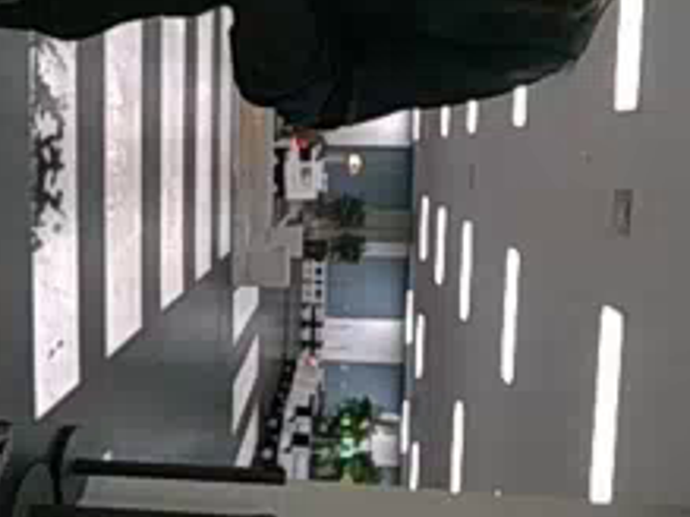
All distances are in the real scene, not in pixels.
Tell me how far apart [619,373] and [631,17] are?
6.629ft

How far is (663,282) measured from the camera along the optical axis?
11.801 feet

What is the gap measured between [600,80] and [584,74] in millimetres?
323

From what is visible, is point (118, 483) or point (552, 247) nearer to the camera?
point (118, 483)

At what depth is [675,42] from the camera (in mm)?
3452

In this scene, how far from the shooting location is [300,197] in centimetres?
924.9

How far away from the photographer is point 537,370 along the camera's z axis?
18.873ft

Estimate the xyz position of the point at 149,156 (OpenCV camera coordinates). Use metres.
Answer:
(-1.079, -0.565, 3.651)

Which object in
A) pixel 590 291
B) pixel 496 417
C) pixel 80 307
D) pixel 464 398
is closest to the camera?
pixel 80 307

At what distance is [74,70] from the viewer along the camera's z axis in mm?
2598

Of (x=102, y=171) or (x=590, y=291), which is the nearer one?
(x=102, y=171)

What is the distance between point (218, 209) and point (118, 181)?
101.03 inches

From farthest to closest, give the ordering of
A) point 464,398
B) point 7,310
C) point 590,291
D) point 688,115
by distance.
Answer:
1. point 464,398
2. point 590,291
3. point 688,115
4. point 7,310

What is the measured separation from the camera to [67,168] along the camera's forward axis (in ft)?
8.459

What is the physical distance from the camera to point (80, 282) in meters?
2.760

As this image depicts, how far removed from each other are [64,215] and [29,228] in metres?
0.302

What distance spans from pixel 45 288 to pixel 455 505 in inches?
73.99

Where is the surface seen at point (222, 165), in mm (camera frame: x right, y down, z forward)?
(-1064, -803, 5765)

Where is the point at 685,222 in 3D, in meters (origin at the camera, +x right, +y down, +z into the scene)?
(1.594, -0.180, 3.384)

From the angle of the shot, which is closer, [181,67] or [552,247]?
[181,67]

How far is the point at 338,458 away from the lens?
10278 millimetres

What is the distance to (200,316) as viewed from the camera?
512.2 cm

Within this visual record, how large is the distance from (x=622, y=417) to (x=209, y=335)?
302.9cm
